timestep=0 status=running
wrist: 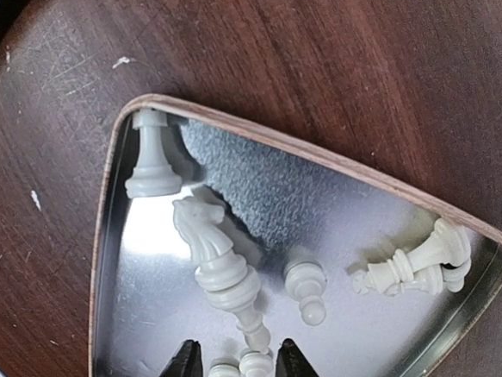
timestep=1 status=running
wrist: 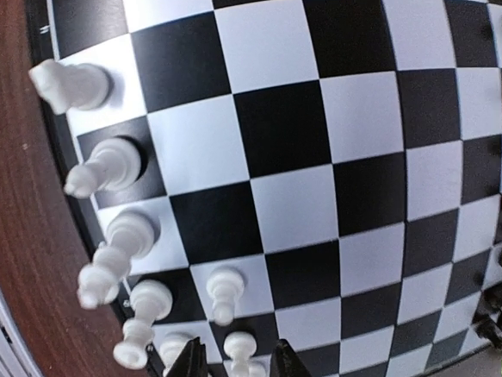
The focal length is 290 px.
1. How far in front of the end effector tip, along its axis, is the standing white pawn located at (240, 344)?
2.6 cm
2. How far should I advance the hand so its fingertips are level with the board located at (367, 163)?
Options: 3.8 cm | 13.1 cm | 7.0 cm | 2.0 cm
3.8 cm
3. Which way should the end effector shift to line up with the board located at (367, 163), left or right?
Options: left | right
right
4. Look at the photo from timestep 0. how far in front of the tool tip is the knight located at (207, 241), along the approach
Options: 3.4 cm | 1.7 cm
1.7 cm
